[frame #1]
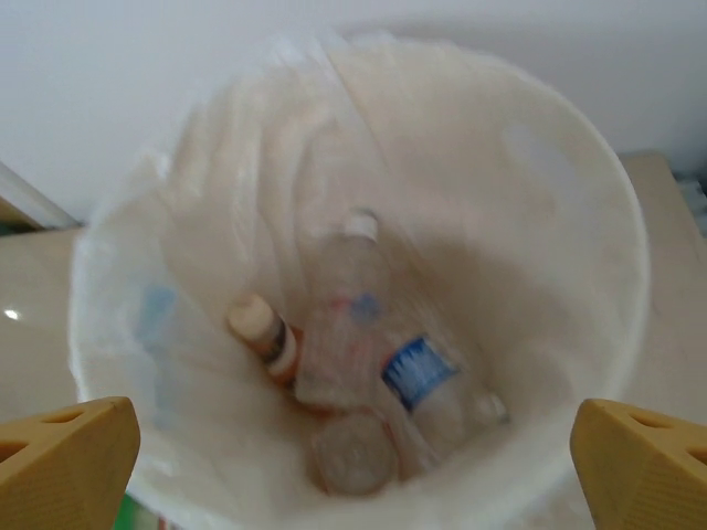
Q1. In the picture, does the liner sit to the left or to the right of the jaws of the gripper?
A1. right

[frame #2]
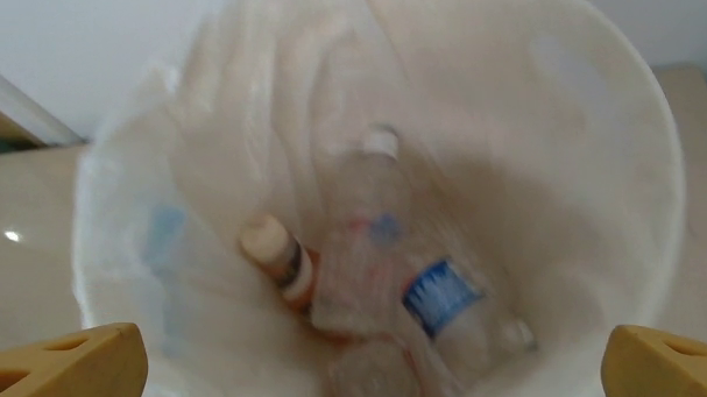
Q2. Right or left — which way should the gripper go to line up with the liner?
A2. right

